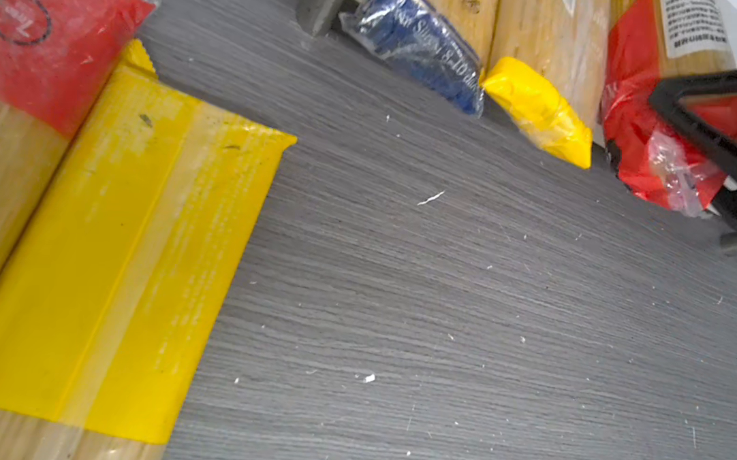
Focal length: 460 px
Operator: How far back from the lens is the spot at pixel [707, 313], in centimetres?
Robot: 41.6
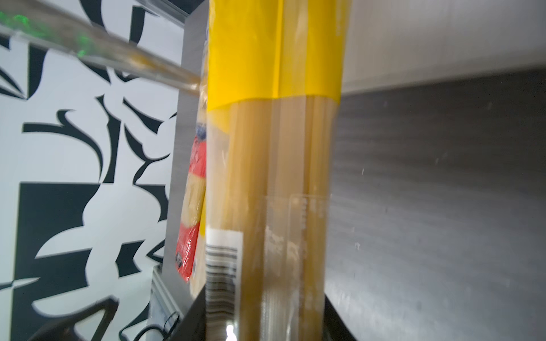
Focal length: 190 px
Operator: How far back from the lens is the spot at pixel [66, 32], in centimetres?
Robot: 15.8
